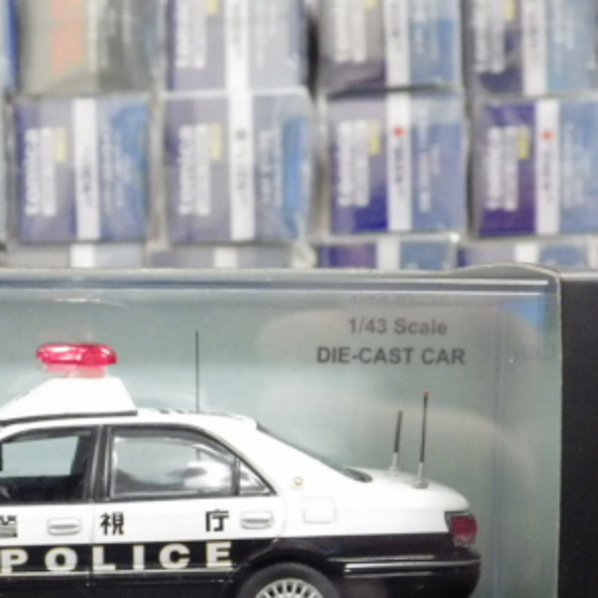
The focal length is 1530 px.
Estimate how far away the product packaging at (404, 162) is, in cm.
49.4
